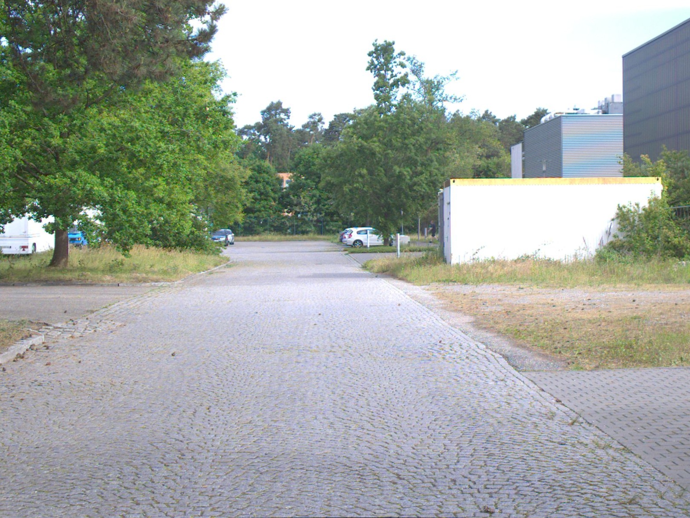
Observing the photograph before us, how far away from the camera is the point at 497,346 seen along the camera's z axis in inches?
713

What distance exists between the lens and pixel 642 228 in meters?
42.2

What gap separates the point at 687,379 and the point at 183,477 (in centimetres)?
694

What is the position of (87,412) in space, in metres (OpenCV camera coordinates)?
(-2.13, 1.26, 12.24)

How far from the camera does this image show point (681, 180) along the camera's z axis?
43.0m

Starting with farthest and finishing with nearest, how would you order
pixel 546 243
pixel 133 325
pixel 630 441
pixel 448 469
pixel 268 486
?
pixel 546 243
pixel 133 325
pixel 630 441
pixel 448 469
pixel 268 486

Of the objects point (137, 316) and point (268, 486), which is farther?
point (137, 316)

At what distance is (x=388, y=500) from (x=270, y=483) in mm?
938

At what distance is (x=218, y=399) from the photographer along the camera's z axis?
13.0 m

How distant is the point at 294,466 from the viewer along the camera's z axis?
9413mm

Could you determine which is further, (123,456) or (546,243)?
(546,243)

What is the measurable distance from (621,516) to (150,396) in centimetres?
656

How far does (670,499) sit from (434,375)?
6.73 metres

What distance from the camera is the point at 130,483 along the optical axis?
8806 mm

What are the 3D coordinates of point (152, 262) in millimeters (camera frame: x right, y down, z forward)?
(-5822, 105, 44582)

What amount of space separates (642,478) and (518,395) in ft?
14.1

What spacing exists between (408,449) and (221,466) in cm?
134

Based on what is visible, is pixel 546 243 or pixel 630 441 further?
pixel 546 243

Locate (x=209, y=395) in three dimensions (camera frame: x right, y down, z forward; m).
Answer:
(-1.23, 1.22, 13.34)

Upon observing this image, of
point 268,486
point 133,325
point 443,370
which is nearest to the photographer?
point 268,486

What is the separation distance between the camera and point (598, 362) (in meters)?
16.5

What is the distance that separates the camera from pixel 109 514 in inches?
310

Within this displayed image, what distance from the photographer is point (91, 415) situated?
39.6 feet
